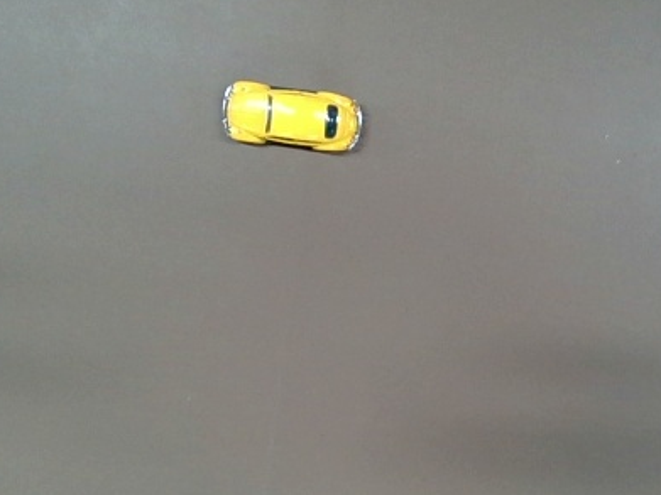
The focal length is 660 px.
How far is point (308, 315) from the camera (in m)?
0.589
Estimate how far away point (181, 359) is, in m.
0.598
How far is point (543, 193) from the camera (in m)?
0.563
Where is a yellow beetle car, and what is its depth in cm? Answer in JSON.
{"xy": [289, 117], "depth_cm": 51.8}
